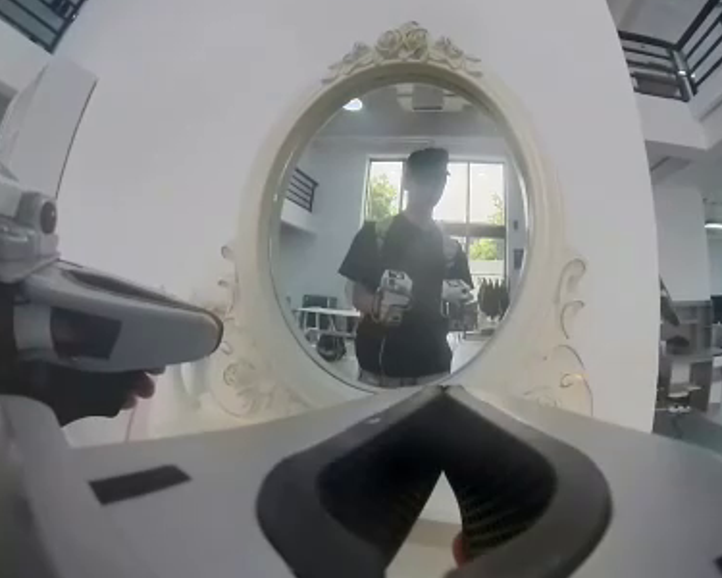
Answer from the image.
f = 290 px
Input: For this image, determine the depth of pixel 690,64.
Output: I'd estimate 1.039 meters.
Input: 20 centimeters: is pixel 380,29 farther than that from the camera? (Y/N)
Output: Y
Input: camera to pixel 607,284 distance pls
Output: Its depth is about 0.343 meters.
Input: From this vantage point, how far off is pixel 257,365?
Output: Around 0.522 meters.
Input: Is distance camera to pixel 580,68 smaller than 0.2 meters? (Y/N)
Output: N
